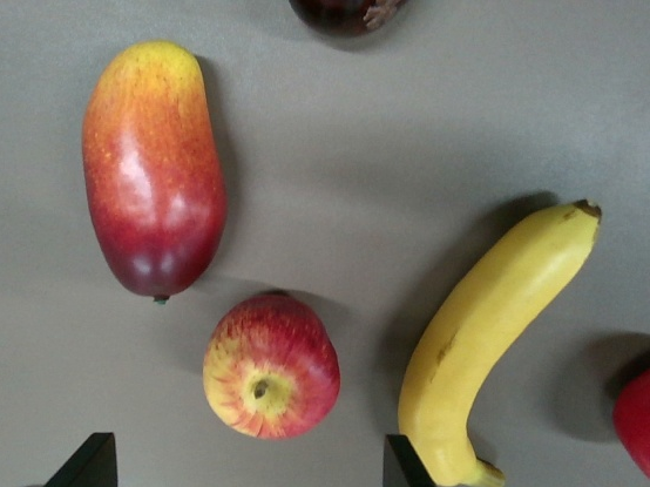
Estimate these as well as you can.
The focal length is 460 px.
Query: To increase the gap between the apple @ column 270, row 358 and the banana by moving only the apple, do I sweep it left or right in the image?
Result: Left.
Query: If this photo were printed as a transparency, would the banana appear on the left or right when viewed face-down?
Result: Left.
